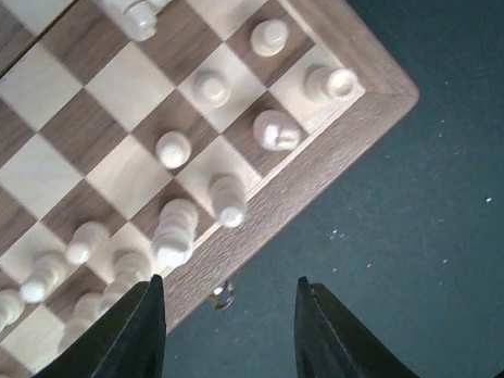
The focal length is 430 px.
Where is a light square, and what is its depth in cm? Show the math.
Position in the image: (129, 88)
Endpoints: (107, 109), (154, 63)
Size in the image = sqrt((154 - 107)^2 + (109 - 63)^2) = 66 px
True size ≈ 3.0 cm
Depth = focal length * true size / size in the image = 430 * 3.0 / 66 = 19.5 cm
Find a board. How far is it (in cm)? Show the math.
Position in the image: (49, 153)
Endpoints: (7, 67), (213, 288)
Size in the image = sqrt((213 - 7)^2 + (288 - 67)^2) = 302 px
True size ≈ 14.3 cm
Depth = focal length * true size / size in the image = 430 * 14.3 / 302 = 20.4 cm
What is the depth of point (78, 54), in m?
0.193
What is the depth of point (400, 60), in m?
0.225
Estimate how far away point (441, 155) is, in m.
0.234
